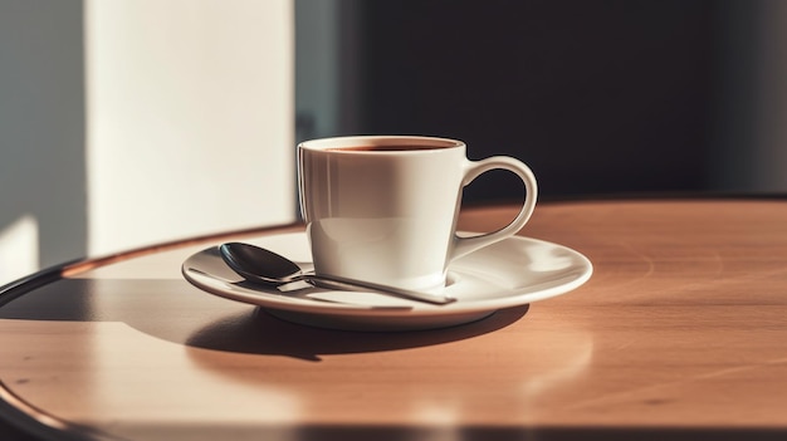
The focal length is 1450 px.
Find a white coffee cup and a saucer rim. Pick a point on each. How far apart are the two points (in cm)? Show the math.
White coffee cup: at (394, 206), depth ≈ 54.8 cm
Saucer rim: at (366, 310), depth ≈ 49.9 cm
Offset in the image plane ≈ 3.8 cm
Depth offset = 54.8 − 49.9 = 4.9 cm
Straight-line distance = √(offset in the image plane² + depth offset²) = √(3.8² + 4.9²) = 6.2 cm
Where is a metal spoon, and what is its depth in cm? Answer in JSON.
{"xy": [289, 273], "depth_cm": 55.7}
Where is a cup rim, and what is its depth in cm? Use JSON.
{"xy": [381, 142], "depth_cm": 60.4}
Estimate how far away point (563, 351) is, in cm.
51.1
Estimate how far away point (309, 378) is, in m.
0.480
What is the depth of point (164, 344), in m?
0.518
